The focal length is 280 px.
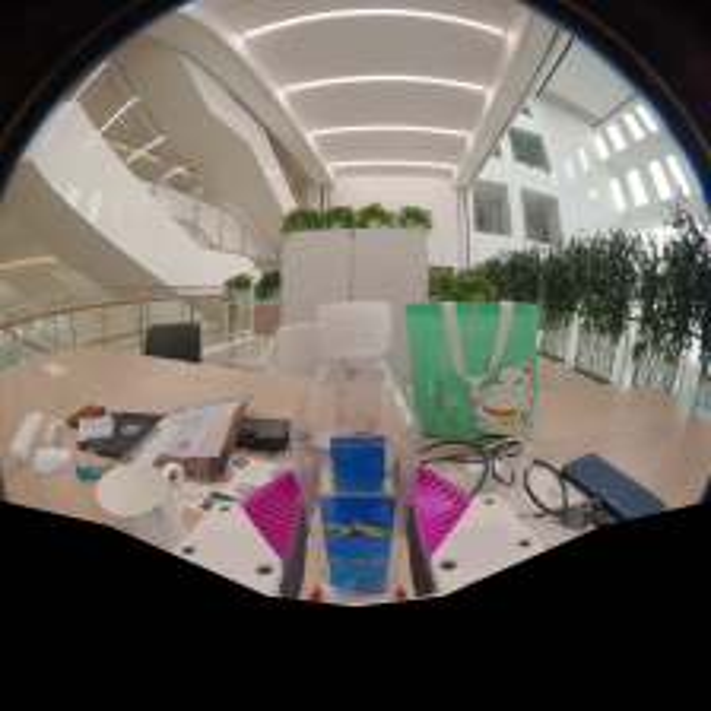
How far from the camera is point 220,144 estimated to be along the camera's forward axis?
3560mm

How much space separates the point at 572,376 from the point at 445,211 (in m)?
6.355

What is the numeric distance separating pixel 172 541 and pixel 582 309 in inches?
135.83

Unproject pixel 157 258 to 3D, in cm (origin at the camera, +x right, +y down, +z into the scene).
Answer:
(-296.4, -141.2, 311.3)

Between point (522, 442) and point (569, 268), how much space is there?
3.108 meters

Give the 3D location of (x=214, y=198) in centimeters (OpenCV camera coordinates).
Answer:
(-298.4, -324.8, 453.2)

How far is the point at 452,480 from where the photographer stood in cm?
35.8

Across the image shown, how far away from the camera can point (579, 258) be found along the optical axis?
2.119 m

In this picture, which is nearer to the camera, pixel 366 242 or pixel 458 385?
pixel 458 385

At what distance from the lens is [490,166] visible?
5415 mm

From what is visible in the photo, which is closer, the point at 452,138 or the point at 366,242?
the point at 366,242

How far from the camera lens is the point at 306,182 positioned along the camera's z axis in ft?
24.173

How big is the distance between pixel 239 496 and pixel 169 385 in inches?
23.49

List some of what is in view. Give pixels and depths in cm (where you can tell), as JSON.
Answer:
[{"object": "green bag", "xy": [480, 366], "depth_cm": 44.4}, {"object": "clear water bottle", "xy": [360, 445]}, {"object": "table", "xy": [604, 430]}]

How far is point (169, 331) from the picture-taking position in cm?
140.2

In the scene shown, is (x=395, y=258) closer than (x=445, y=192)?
Yes

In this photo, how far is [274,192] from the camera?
5425 millimetres

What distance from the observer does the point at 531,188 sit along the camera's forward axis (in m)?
4.972
